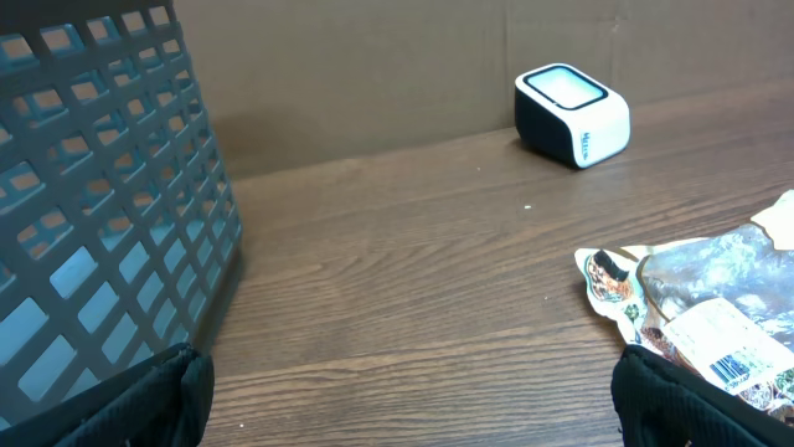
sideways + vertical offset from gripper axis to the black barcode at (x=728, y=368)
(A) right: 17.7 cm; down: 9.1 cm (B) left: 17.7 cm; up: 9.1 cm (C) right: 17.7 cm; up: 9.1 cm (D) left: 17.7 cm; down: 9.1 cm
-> A
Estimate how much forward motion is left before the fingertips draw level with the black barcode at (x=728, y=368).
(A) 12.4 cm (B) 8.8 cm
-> B
